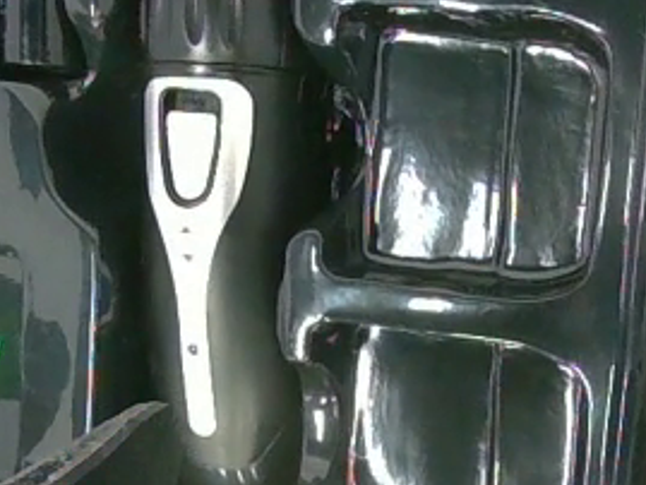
The distance from the camera to the surface at (241, 354) is 0.200 metres.
A straight line from the surface at (195, 166) to the surface at (342, 154) would be 0.030 metres long.
Along the optical axis, the surface at (70, 344) is offset behind the surface at (577, 471) by 0.035 metres.
From the camera's viewpoint, the farther of the surface at (195, 166) and the surface at (591, 262) is the surface at (195, 166).
In camera coordinates, the surface at (342, 154) has a depth of 0.199 metres.
The camera is separated from the surface at (219, 70) by 0.192 metres.
